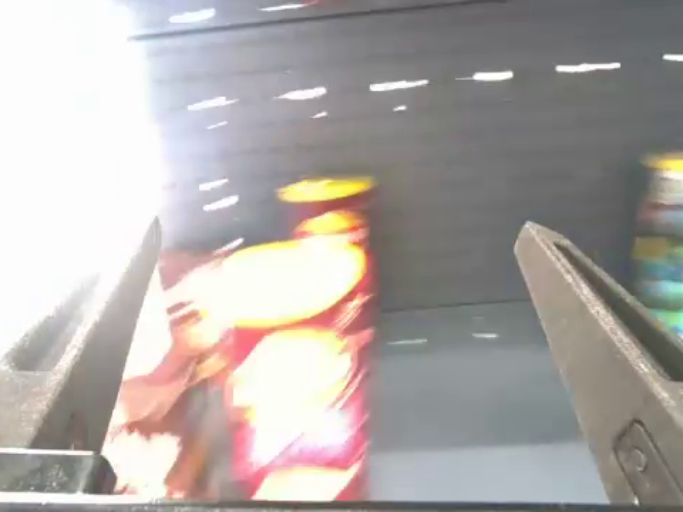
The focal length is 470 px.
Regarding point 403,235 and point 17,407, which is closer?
point 17,407

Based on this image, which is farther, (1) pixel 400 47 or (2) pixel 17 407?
(1) pixel 400 47

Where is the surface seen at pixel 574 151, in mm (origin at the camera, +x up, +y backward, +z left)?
(105, -485, -232)

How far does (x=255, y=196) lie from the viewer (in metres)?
0.471

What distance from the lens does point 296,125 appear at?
1.530 ft

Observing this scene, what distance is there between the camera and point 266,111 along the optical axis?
45.9 centimetres

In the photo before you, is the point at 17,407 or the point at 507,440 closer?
the point at 17,407

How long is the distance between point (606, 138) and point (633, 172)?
0.142 ft

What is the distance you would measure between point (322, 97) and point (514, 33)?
0.614 feet

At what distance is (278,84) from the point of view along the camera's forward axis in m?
0.452

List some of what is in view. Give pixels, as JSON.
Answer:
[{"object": "blurred maroon tube", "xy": [289, 371]}]

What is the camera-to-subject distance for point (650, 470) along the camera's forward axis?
0.077m

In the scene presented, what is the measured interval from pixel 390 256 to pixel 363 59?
0.678ft

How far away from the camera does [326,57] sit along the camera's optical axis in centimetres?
44.9

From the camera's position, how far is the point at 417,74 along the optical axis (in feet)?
1.522

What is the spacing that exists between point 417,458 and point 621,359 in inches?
12.69

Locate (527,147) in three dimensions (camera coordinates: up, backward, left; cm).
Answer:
(11.0, -48.7, -18.7)

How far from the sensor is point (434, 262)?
1.739 ft
